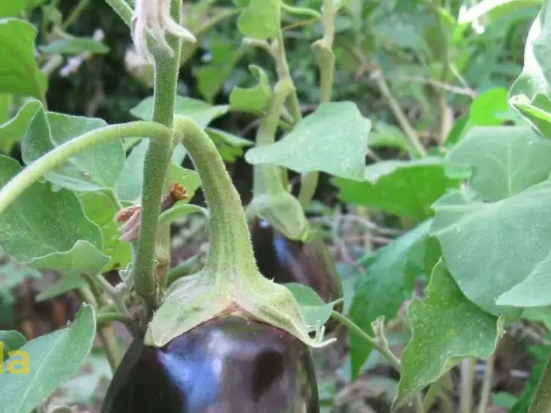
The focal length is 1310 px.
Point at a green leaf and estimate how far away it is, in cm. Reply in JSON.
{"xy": [3, 404], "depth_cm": 46.9}
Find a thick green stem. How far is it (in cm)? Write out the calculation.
Pixel: (218, 202)
Edges: (191, 119), (240, 270)
Span in pixels = sqrt((240 - 191)^2 + (270 - 119)^2) = 159 px
Physical span ≈ 6.2 cm
Depth = focal length * physical span / span in pixels = 1310 * 6.2 / 159 = 51.1 cm
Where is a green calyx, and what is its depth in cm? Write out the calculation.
Pixel: (221, 263)
Edges: (192, 120), (231, 313)
Span in pixels = sqrt((231 - 192)^2 + (313 - 120)^2) = 197 px
Physical span ≈ 7.7 cm
Depth = focal length * physical span / span in pixels = 1310 * 7.7 / 197 = 51.2 cm
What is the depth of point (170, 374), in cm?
50.3
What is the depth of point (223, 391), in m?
0.494
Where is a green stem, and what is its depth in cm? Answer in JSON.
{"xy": [63, 157], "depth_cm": 43.4}
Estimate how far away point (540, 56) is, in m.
0.528
